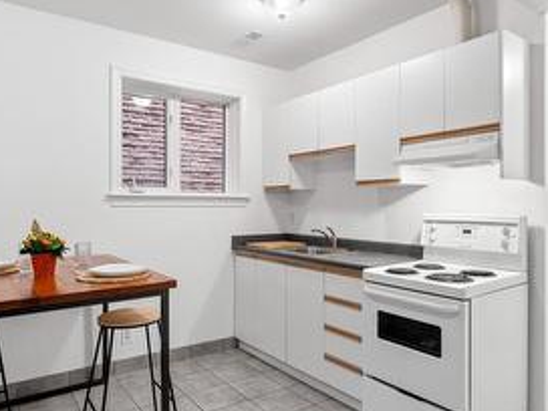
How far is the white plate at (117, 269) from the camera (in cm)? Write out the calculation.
Endpoints: (86, 272), (148, 268)
Physical size ≈ 28.9 cm
Size in pixels = √((148 − 86)² + (272 − 268)²) = 62 px
Focal length ≈ 420 px
Distance from the camera = focal length × physical size / size in pixels = 420 × 28.9 / 62 = 195.8 cm
